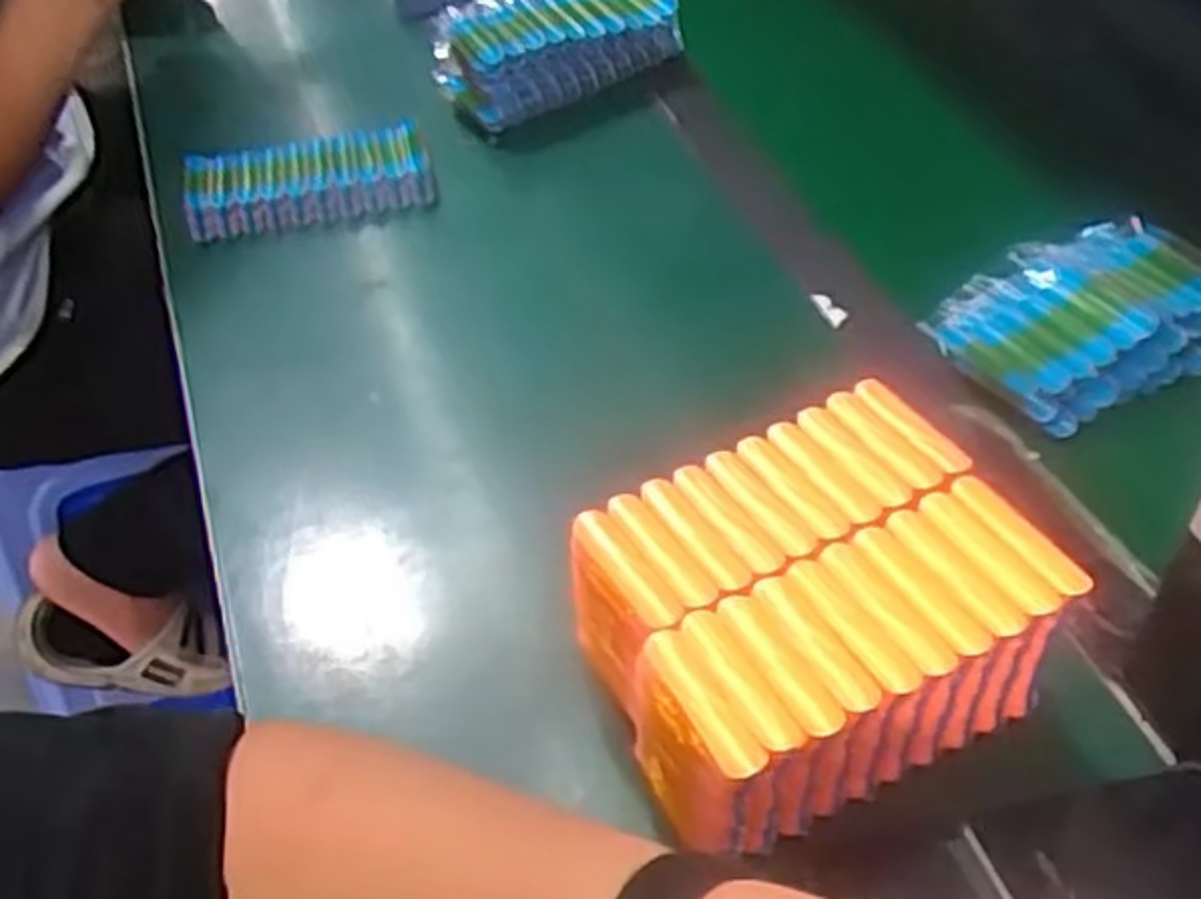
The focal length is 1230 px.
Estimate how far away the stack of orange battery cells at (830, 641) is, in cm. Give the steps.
Endpoints: (648, 784), (1087, 574)
Real span ~ 19.4 cm
Span in the image = sqrt((1087 - 648)**2 + (784 - 574)**2) = 487 px
Depth = focal length * real span / span in the image = 1230 * 19.4 / 487 = 49.0 cm
